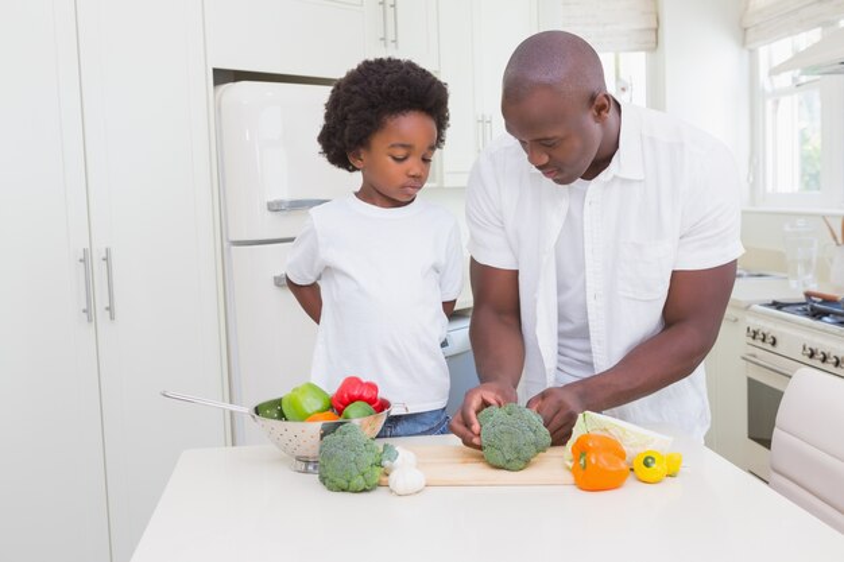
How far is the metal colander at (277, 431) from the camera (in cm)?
134.4
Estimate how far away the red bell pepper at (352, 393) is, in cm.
140.2
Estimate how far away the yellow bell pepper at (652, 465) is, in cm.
127.1
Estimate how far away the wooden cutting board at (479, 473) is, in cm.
132.6
